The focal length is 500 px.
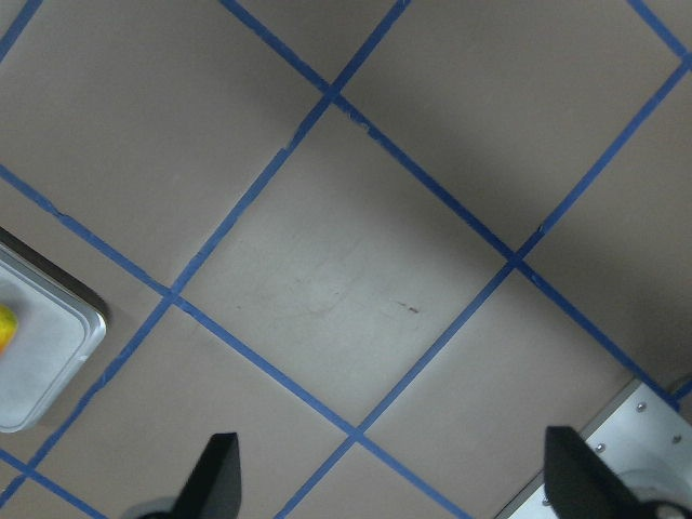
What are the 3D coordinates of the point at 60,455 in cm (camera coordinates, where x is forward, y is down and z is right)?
(50.6, 19.7, -29.3)

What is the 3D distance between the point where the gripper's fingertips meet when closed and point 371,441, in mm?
388

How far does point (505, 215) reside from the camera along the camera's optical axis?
0.484m

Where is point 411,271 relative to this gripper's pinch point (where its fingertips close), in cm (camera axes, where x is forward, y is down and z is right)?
(32.9, -4.7, 4.9)

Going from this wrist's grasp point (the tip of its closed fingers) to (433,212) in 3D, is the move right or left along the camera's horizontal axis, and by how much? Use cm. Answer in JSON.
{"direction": "right", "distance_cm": 6.8}

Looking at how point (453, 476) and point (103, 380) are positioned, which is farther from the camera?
point (453, 476)

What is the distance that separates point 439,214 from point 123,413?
1.211ft

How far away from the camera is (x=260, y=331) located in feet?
1.616

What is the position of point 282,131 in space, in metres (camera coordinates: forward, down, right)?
(0.454, -0.118, -0.060)

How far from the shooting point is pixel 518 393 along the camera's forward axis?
523mm

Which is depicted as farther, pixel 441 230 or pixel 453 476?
pixel 453 476

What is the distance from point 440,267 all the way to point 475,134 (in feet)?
0.424

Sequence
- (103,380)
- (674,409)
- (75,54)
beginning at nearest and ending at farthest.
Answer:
(75,54) → (103,380) → (674,409)

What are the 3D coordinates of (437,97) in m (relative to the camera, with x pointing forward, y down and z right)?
(0.457, -0.149, 0.080)

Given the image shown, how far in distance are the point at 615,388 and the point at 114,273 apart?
0.521 metres

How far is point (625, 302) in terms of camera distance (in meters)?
0.510

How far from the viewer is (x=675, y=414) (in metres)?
0.524

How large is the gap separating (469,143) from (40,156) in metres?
0.388

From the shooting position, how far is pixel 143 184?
45.6 cm

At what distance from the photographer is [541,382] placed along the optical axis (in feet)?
1.714

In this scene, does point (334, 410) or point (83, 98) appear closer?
point (83, 98)

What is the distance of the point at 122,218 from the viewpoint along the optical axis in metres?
0.461

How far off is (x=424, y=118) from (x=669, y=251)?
0.283 meters

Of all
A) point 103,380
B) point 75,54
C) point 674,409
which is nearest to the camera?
point 75,54

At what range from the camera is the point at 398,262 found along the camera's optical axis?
1.597ft

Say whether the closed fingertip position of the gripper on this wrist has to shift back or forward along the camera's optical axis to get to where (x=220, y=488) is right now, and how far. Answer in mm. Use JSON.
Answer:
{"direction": "back", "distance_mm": 36}

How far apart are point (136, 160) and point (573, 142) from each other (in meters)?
0.404
